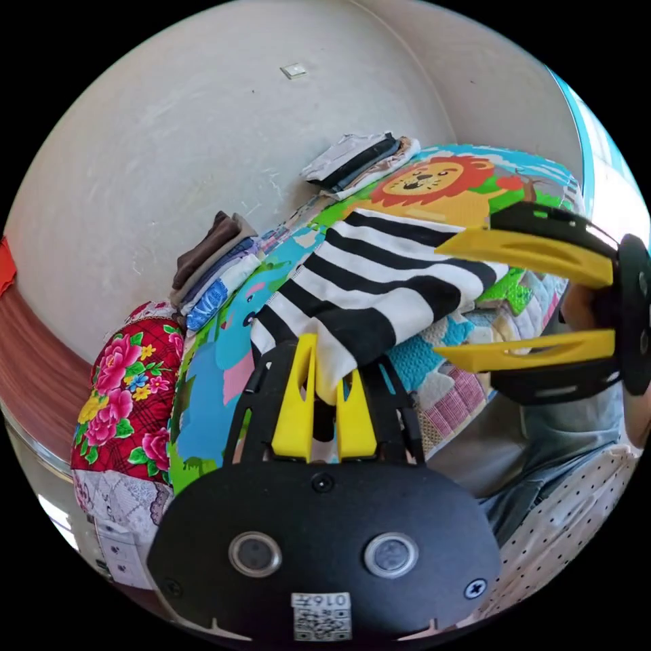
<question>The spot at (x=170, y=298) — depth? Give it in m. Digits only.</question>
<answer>0.633</answer>
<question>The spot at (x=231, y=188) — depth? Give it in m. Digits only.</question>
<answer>0.719</answer>
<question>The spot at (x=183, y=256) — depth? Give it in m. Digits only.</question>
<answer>0.736</answer>
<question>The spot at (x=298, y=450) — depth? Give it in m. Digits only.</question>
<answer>0.060</answer>
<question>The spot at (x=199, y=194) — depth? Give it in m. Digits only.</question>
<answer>0.662</answer>
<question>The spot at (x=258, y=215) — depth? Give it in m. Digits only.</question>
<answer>0.869</answer>
